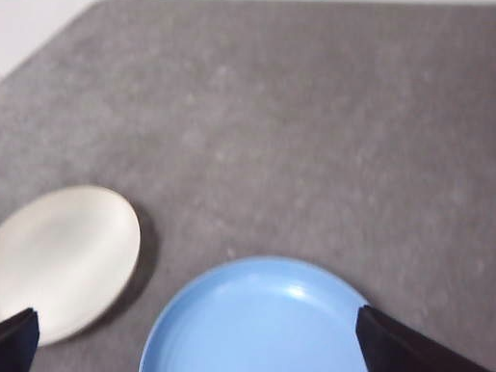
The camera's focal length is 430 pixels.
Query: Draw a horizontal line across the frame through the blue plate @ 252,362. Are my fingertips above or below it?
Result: Above.
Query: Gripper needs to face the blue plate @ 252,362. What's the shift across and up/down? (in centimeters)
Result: Right 4.5 cm; down 17.1 cm.
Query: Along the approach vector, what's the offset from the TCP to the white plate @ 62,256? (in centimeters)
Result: 34.3 cm.
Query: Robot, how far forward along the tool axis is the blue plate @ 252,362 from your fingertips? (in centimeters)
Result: 18.7 cm.
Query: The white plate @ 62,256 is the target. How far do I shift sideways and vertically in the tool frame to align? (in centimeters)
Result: Left 15.5 cm; down 15.1 cm.
